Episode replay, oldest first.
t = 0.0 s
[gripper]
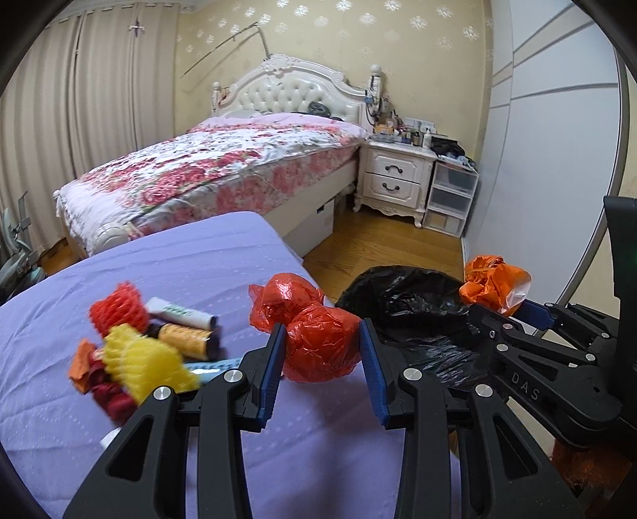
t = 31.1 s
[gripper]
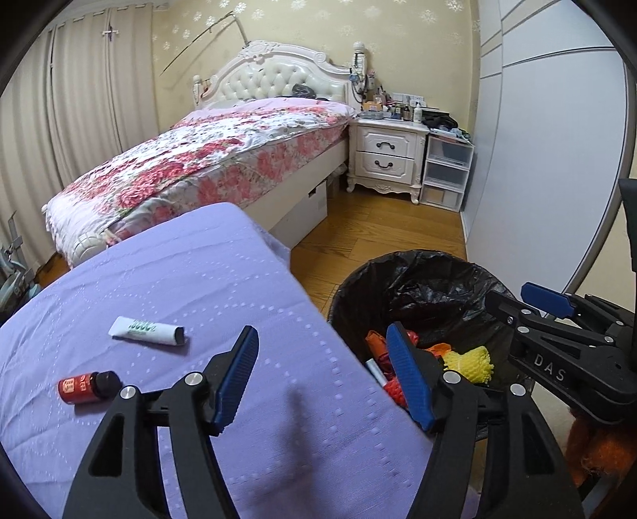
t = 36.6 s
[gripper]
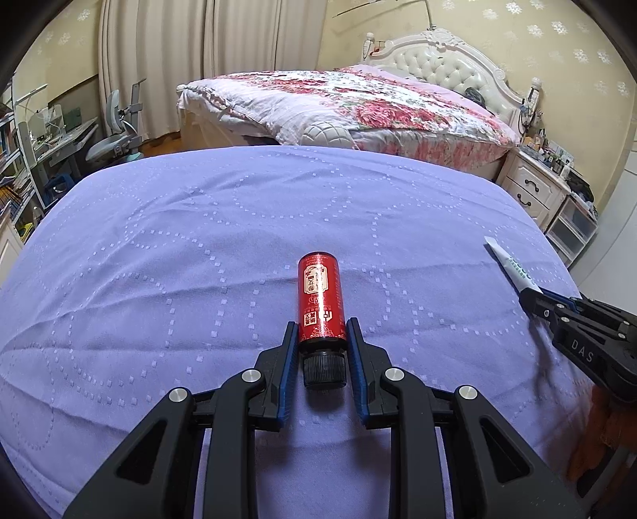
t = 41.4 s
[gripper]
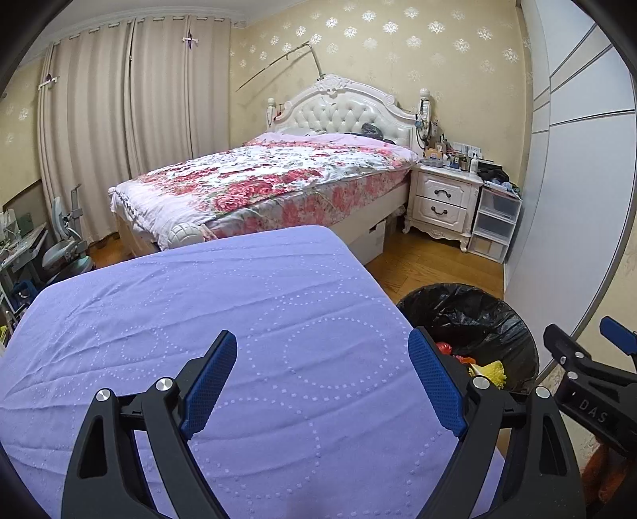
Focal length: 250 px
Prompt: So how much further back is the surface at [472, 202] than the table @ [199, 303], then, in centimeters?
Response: 114.7 cm

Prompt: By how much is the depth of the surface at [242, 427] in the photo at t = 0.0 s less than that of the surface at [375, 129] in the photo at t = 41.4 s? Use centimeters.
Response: 178.7 cm

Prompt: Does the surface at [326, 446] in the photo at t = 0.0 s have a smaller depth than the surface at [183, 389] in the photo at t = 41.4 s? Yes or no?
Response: no

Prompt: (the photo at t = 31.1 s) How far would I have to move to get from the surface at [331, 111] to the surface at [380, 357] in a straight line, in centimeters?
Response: 137.5 cm

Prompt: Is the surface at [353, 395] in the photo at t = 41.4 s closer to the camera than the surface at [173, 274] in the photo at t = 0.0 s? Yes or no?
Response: yes

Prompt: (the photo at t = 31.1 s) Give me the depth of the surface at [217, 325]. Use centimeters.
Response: 17.2 cm

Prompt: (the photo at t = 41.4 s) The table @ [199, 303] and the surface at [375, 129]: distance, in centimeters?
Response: 209.0 cm

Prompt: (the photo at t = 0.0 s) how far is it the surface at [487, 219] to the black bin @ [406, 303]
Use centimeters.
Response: 101.1 cm

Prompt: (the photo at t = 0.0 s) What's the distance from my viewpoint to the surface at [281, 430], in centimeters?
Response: 13.5 cm

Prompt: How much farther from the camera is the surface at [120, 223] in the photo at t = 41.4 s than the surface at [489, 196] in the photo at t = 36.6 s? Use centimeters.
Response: 116.1 cm

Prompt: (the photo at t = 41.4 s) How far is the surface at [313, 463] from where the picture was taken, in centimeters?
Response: 14.0 cm

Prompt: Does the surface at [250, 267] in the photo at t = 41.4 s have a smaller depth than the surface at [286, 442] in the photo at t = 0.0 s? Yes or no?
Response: no

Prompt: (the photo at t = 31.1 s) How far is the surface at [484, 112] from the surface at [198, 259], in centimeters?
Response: 164.5 cm

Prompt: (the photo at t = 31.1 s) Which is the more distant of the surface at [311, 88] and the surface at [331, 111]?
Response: the surface at [311, 88]

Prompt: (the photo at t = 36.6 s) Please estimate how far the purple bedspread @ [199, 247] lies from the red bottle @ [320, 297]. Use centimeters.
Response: 10.7 cm

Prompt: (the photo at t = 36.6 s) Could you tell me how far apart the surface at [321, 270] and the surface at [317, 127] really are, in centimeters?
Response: 32.8 cm

